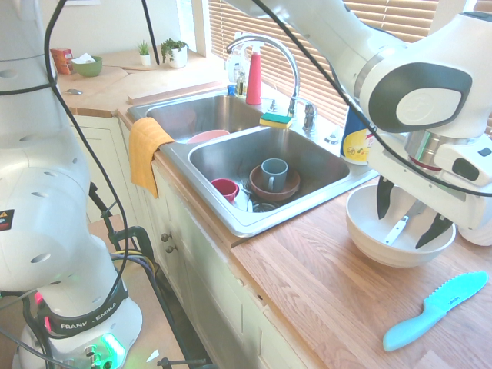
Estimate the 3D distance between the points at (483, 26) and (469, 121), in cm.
10.6
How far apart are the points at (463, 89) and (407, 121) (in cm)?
6.2
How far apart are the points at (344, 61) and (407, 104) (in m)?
0.124
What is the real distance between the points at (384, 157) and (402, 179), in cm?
4.5
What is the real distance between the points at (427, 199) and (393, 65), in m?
0.230
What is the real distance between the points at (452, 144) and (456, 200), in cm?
8.5
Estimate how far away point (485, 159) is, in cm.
37.3
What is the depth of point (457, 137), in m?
0.377
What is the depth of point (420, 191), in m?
0.461
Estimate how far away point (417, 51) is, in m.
0.327
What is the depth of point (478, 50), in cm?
31.7
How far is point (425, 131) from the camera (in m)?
0.396
